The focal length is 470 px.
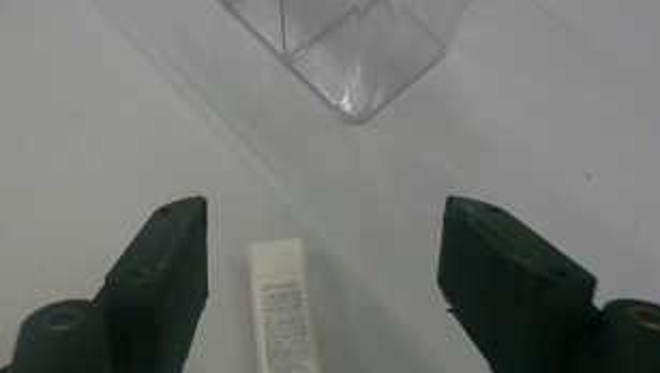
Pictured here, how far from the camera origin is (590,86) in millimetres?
207

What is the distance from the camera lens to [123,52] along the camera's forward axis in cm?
20.3

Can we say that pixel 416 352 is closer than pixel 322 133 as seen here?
Yes

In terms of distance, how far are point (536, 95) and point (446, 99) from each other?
0.037 metres

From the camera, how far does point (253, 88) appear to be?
0.652 feet

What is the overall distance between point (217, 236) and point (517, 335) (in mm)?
122

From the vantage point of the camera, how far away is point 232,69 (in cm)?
20.2

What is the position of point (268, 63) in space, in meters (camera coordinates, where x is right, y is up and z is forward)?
(-0.027, 0.054, 0.204)

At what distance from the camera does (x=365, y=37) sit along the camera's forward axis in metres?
0.162

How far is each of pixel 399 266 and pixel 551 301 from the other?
0.339 ft

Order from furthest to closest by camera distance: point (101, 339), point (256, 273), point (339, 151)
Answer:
point (339, 151) → point (256, 273) → point (101, 339)

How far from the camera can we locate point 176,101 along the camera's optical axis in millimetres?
195

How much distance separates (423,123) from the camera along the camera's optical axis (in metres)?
0.197

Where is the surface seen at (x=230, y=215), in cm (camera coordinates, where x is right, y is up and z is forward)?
(-3.9, -1.1, 17.8)

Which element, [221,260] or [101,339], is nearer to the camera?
[101,339]

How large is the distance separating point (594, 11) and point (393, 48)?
0.107m

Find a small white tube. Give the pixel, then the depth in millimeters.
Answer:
[290, 354], 151 millimeters

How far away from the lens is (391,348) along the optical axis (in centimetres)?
16.4
